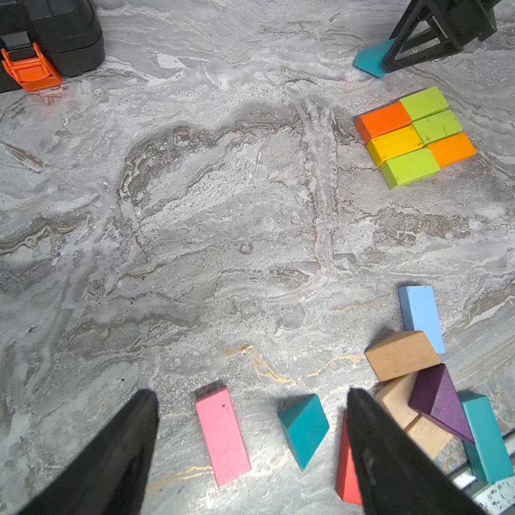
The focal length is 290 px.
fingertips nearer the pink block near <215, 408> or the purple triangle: The pink block
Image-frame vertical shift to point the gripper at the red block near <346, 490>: Down
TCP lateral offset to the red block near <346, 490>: Right by 3 inches
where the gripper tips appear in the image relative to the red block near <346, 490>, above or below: Above
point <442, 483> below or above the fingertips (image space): Below
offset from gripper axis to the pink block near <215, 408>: Left by 1 inch, down by 5 inches
